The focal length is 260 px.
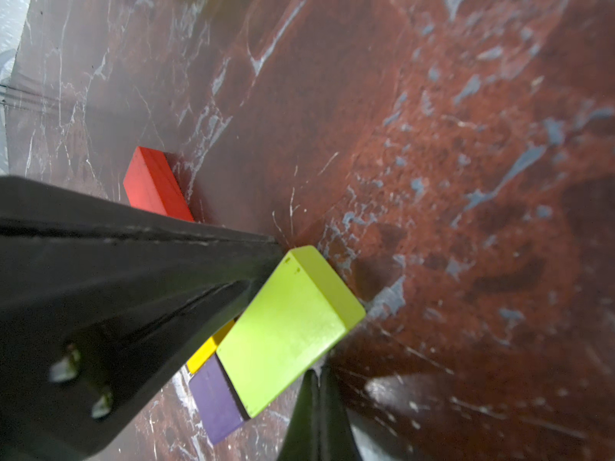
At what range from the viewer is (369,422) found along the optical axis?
0.287ft

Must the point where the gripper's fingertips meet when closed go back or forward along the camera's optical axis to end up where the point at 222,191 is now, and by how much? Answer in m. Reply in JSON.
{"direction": "forward", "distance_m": 0.037}

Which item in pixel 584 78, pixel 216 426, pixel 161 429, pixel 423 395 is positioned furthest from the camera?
pixel 161 429

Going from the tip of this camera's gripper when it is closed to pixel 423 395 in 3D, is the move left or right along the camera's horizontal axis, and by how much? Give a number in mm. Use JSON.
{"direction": "right", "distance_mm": 31}

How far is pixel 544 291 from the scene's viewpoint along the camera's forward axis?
59 mm

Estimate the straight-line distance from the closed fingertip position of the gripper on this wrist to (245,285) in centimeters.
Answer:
4.2

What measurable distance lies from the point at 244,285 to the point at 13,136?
0.703 m

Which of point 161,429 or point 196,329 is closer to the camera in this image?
point 196,329

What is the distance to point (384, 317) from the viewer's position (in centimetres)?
8.3

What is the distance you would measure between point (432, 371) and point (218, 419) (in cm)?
9.4

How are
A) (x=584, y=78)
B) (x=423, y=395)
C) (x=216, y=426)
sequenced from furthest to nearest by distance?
(x=216, y=426) > (x=423, y=395) > (x=584, y=78)

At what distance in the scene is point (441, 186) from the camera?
72 mm

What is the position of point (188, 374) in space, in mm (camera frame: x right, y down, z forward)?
(-70, 80, 157)

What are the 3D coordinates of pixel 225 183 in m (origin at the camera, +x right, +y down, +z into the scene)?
(-0.041, -0.022, 0.131)

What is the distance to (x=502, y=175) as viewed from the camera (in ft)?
0.209

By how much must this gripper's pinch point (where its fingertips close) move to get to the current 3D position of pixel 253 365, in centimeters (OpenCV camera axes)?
(-2.4, -0.4, 0.3)

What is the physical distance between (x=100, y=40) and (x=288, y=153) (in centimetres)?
23.8

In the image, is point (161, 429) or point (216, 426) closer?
point (216, 426)

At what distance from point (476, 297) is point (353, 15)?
0.091 metres

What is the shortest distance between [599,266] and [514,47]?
0.051 meters

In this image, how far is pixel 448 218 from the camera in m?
0.071

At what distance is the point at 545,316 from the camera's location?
0.059m

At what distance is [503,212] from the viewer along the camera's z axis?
64mm

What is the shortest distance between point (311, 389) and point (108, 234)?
2.77 inches

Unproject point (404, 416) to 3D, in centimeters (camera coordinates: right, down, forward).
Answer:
(3.1, 5.5, 8.0)

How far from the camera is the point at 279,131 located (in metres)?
0.109
